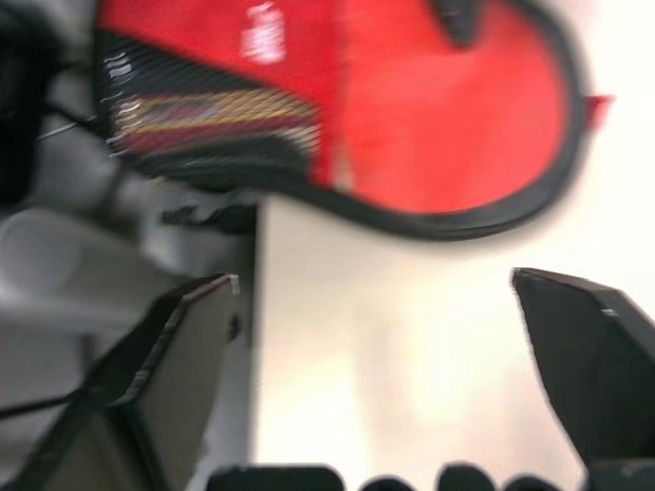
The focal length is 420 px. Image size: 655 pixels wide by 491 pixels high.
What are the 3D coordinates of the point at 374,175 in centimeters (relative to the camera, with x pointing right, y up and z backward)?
(2.5, 3.7, -22.2)

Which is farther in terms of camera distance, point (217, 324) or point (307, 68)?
point (307, 68)

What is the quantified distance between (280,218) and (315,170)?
0.112 feet

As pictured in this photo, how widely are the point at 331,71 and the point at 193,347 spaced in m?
0.184

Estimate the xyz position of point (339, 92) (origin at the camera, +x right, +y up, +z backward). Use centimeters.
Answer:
(0.7, 8.1, -22.1)

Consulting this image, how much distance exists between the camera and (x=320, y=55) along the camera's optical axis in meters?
0.220

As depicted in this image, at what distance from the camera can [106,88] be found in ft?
0.652

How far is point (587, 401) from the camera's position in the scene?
2.90 inches

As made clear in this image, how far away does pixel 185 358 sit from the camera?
7.1cm

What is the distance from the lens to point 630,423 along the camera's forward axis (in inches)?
2.53

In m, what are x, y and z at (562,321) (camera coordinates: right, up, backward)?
(0.046, -0.015, -0.082)

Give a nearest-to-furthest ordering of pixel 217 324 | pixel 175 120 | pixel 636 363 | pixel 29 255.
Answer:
pixel 636 363 < pixel 217 324 < pixel 175 120 < pixel 29 255

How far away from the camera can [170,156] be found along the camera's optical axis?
0.660ft

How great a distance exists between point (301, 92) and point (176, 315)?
0.170 meters

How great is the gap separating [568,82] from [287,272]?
0.658ft

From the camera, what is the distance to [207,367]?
0.273 feet

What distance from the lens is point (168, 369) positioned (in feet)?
0.208

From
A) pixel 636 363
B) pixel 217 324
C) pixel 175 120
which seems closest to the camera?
pixel 636 363

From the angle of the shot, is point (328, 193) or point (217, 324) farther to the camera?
point (328, 193)

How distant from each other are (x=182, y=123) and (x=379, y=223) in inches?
4.41

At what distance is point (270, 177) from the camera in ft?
0.692

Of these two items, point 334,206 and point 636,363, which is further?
point 334,206
